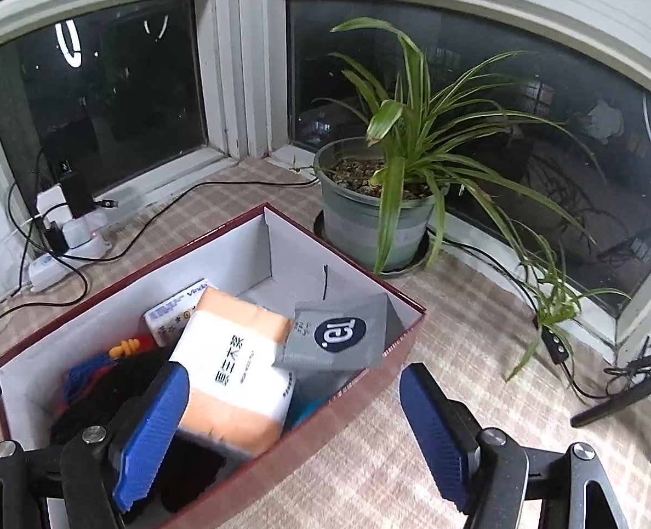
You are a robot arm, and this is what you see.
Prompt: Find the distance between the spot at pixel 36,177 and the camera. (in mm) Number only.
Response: 346

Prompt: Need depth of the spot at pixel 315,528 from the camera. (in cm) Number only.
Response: 20.5

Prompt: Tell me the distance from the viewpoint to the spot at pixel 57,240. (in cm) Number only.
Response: 34.9

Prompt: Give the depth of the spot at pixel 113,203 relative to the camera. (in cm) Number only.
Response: 38.5

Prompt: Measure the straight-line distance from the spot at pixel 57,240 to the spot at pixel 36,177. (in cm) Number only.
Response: 11.3

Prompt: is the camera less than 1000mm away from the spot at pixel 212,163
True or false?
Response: True.

